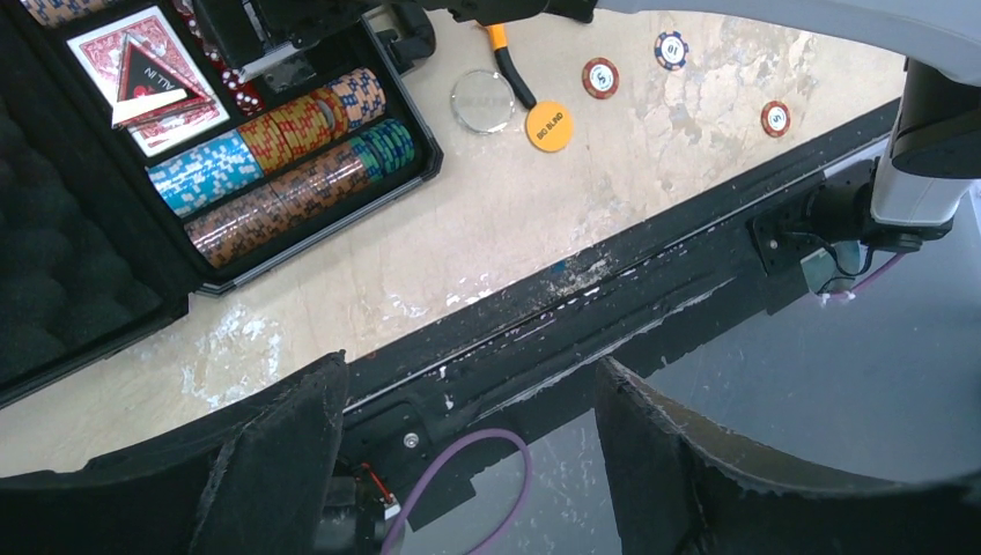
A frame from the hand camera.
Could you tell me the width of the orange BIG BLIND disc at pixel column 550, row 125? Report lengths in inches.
About 1.9 inches.
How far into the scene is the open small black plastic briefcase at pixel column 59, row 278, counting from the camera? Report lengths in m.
About 0.285 metres.
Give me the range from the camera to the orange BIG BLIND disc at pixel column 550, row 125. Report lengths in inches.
About 18.8 inches.
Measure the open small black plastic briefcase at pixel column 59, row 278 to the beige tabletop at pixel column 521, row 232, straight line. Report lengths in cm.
About 34.1 centimetres.
